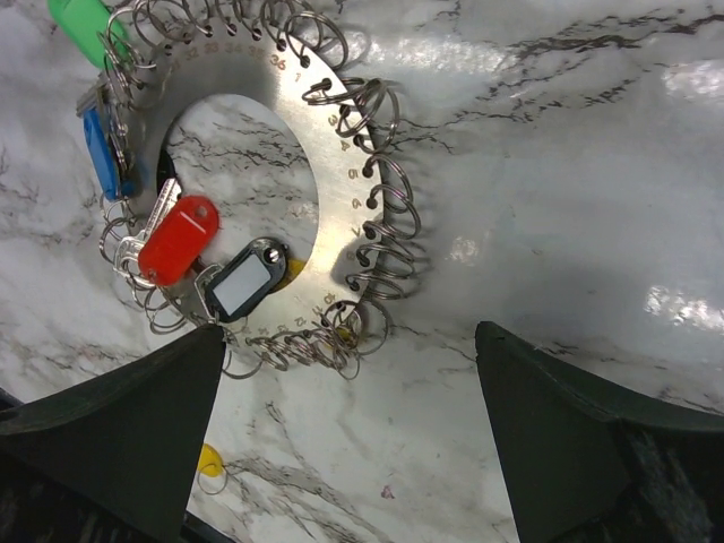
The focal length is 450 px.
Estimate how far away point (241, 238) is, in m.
0.20
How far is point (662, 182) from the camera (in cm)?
12.6
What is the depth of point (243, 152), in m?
0.19
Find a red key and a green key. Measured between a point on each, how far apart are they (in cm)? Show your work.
Red key: at (189, 225), depth ≈ 20.1 cm
Green key: at (82, 19), depth ≈ 19.3 cm
Gap across the image ≈ 10.0 cm
Depth gap = 20.1 - 19.3 = 0.8 cm
Total distance = sqrt(gap across the image^2 + depth gap^2) = sqrt(10.0^2 + 0.8^2) = 10.0 cm
